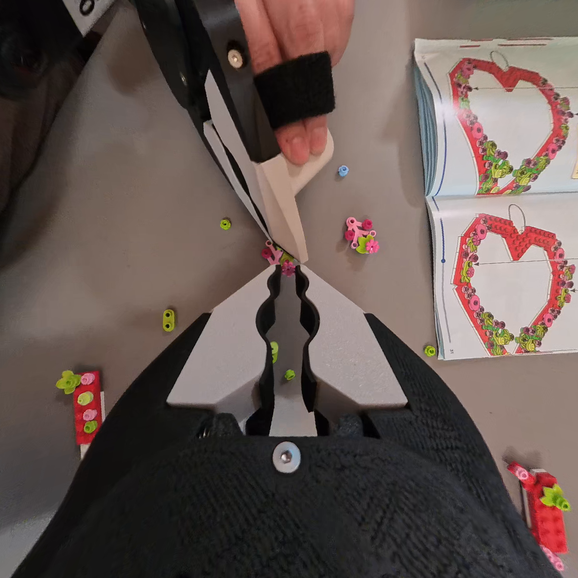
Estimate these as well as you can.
Prompt: Tell me the distance from the viewpoint to the open instruction booklet at [500, 219]. I need it in cm.
Response: 18.1 cm

Prompt: From this vantage point, how far off is the blue stud at [343, 170] in cm?
Response: 18.4 cm

Prompt: what is the distance from camera to the surface at [129, 103] minus the distance to the surface at [221, 34]
I need it in cm.
Response: 9.9 cm

